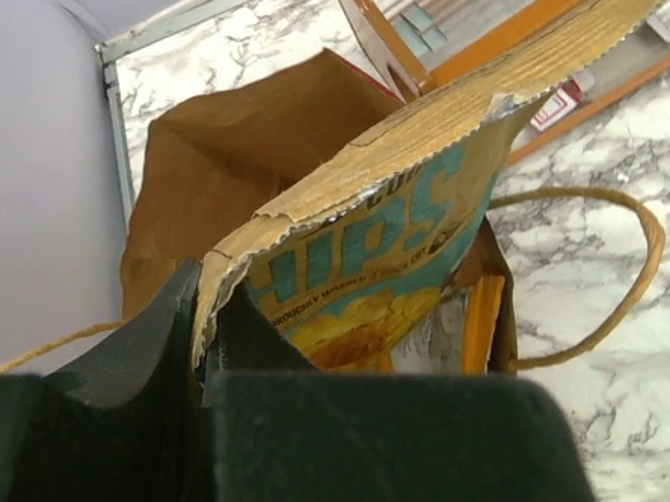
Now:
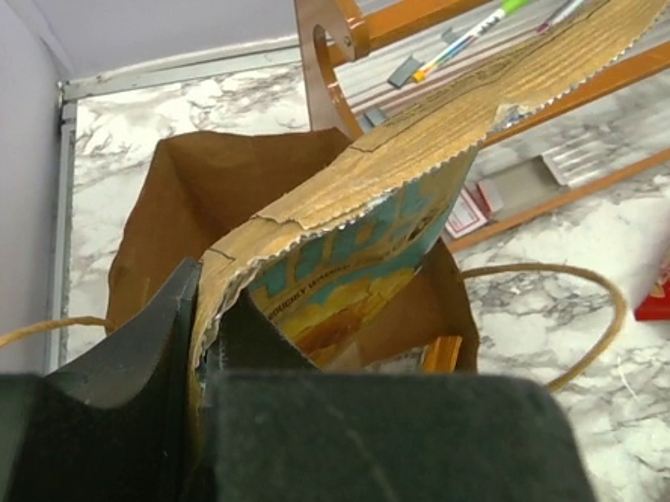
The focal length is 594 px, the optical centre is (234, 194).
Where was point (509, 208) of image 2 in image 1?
[603, 83]
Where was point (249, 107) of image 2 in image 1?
[289, 29]
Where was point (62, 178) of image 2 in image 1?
[118, 143]
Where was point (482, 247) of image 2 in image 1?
[575, 135]
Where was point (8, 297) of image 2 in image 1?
[83, 275]
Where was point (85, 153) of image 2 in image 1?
[132, 114]
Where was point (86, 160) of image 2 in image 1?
[135, 121]
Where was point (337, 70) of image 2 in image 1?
out of view
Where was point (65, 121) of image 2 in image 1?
[109, 84]
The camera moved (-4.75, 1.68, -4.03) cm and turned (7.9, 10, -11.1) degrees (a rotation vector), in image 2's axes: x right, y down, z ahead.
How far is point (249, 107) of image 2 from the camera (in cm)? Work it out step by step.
Match in image 1: (289, 29)
Lens distortion: small
With the camera's turn undone = (289, 29) rotated by (-7.9, -10, 11.1) degrees = (207, 118)
Parallax in x = 207 - 249 = -42 px
Pixels from centre = 207 - 234 = -27 px
Depth = (focal length × move right - pixels from centre × move ahead) / parallax = (594 × (-4.75) - (-27) × (-4.03)) / (-42) = (-2821.5 - 108.81) / (-42) = -2930.31 / (-42) = 69.8 cm
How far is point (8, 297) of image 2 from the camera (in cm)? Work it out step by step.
Match in image 1: (83, 275)
Lens distortion: small
With the camera's turn undone = (83, 275) rotated by (-7.9, -10, 11.1) degrees = (-62, 324)
Parallax in x = -62 - 8 = -70 px
Pixels from centre = -62 - 234 = -296 px
Depth = (focal length × move right - pixels from centre × move ahead) / parallax = (594 × (-4.75) - (-296) × (-4.03)) / (-70) = (-2821.5 - 1192.88) / (-70) = -4014.38 / (-70) = 57.3 cm
